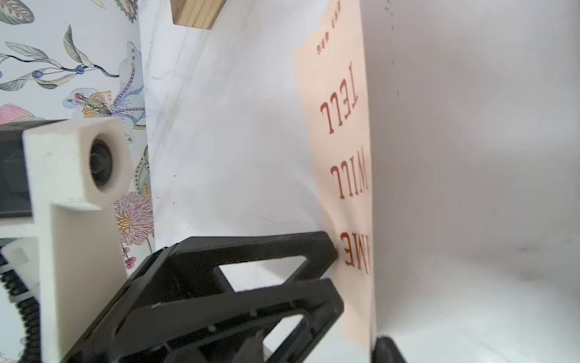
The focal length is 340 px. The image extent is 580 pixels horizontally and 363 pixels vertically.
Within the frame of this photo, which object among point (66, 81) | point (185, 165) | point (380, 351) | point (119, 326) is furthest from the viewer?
point (66, 81)

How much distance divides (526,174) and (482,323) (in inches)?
1.92

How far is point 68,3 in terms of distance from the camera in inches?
22.26

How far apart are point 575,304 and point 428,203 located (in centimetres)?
5.0

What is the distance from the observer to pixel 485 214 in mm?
106

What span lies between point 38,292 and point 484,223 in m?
0.167

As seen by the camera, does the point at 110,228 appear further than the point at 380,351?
Yes

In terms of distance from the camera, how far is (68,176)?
118mm

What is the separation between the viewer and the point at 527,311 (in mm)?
98

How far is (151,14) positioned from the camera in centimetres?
47.7

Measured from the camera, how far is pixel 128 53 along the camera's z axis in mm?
616

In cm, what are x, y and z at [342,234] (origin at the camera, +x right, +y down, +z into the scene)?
(2.6, 2.3, 16.5)

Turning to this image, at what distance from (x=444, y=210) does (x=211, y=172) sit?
0.244 meters

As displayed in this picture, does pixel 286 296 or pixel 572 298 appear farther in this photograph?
pixel 286 296

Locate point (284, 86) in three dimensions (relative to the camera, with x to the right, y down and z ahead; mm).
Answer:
(-3, -53, 201)

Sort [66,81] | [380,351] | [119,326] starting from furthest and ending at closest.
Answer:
[66,81] > [119,326] > [380,351]

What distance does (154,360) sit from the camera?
4.78 inches

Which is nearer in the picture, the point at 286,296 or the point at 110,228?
the point at 286,296

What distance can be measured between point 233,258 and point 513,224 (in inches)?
4.68

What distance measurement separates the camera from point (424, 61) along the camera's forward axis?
0.120m

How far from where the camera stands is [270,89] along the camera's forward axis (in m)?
0.217

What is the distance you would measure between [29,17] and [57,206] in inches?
22.81

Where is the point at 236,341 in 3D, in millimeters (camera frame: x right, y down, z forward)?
(-19, 55, 131)
